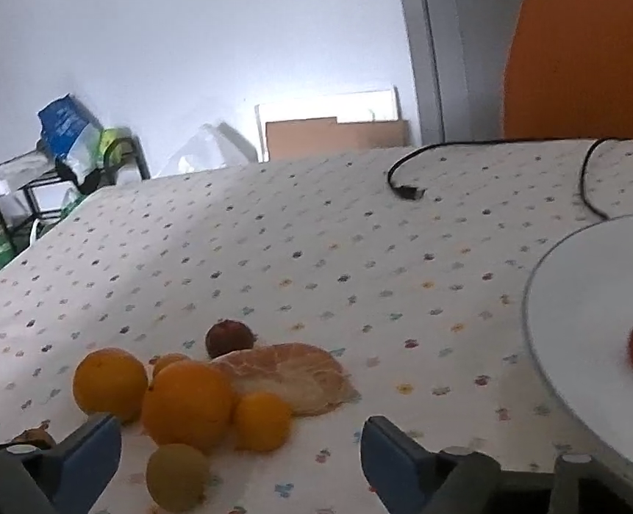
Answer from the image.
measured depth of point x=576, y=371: 20.9 cm
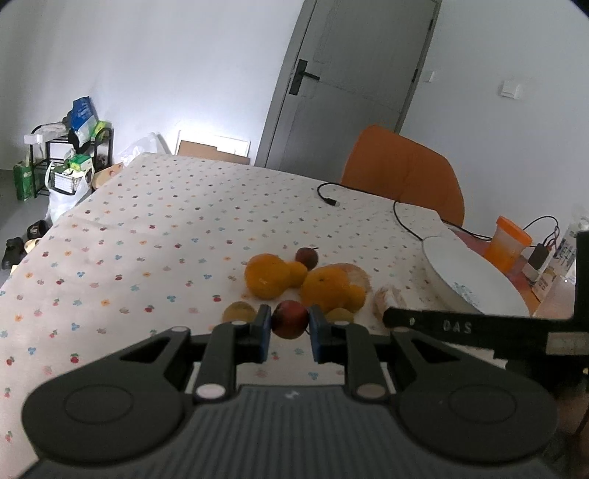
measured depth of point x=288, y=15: 121.0 cm
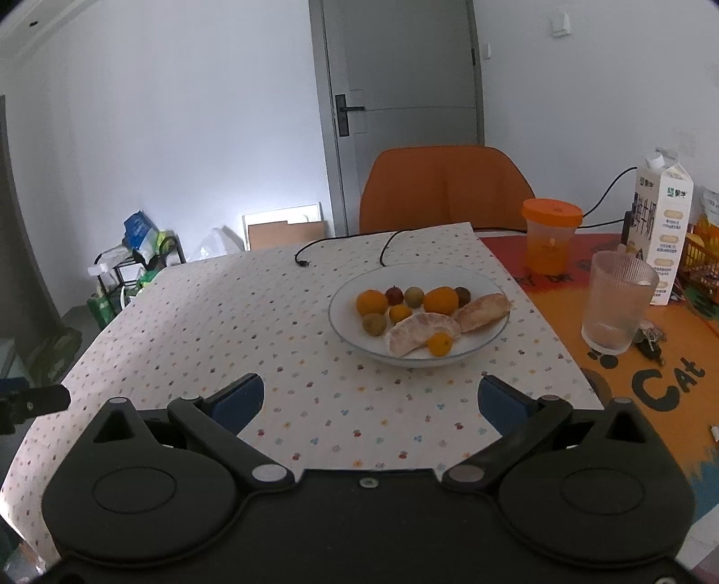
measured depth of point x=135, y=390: 33.4 cm
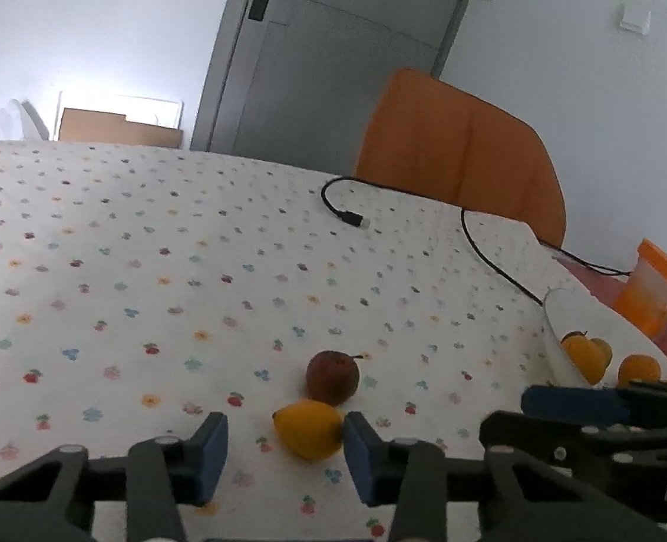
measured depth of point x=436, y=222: 48.1 cm
